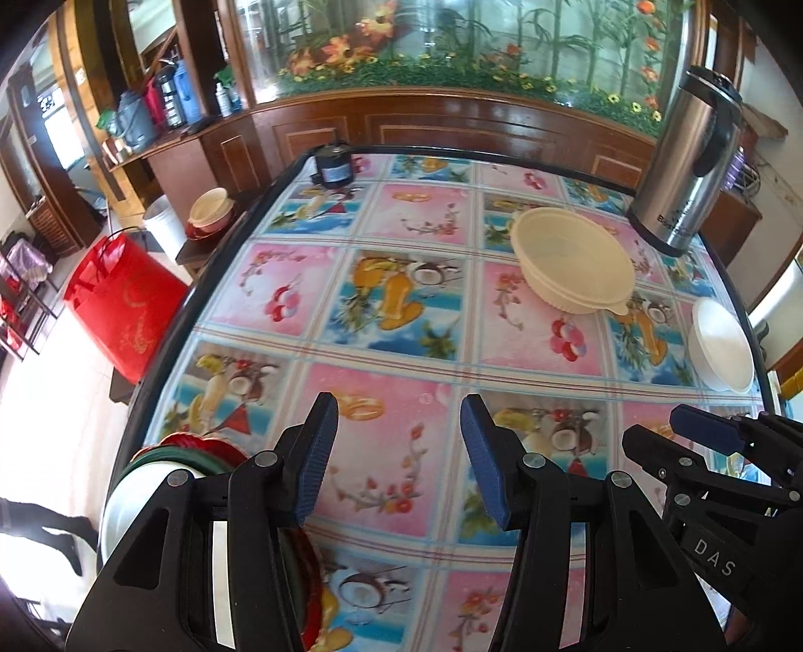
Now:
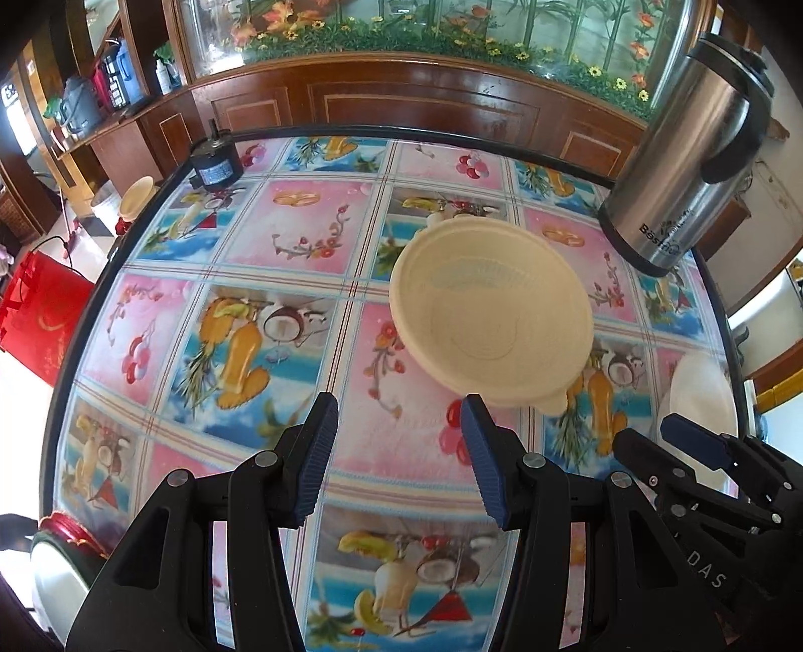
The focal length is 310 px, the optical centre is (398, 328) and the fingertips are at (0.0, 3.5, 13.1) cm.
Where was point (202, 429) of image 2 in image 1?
[366, 346]
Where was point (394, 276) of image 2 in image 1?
[514, 238]
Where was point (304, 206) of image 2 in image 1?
[420, 202]
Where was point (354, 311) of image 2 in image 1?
[478, 267]
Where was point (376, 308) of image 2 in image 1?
[493, 265]
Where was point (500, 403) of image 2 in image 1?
[594, 305]
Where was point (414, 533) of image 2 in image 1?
[545, 408]
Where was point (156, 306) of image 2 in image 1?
[300, 265]
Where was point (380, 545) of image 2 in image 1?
[522, 419]
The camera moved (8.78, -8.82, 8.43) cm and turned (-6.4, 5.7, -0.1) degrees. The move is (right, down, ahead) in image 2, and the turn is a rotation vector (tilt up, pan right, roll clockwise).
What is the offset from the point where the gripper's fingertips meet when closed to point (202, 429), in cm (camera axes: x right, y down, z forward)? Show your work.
In image 1: (366, 346)
Lens distortion: too large to triangulate
Depth ~ 18.5 cm
Right of the camera ~ -14.4 cm
Down from the camera ~ 7.4 cm
Offset = (right, down, depth) - fingertips = (-14.4, 7.4, 18.5) - (0.0, 3.5, 13.1) = (-14.4, 3.9, 5.4) cm
Between the fingers? no
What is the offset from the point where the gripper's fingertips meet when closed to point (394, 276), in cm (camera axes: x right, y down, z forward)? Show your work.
In image 1: (514, 238)
Lens distortion: too large to triangulate
Depth ~ 19.1 cm
Right of the camera = (x - centre x) * depth / focal length = (394 - 398) * 19.1 / 310 = -0.2 cm
Down from the camera = (y - centre y) * depth / focal length = (276 - 328) * 19.1 / 310 = -3.2 cm
Offset = (right, down, depth) - fingertips = (-0.2, -3.2, 19.1) - (0.0, 3.5, 13.1) = (-0.2, -6.7, 6.0) cm
Between the fingers? no
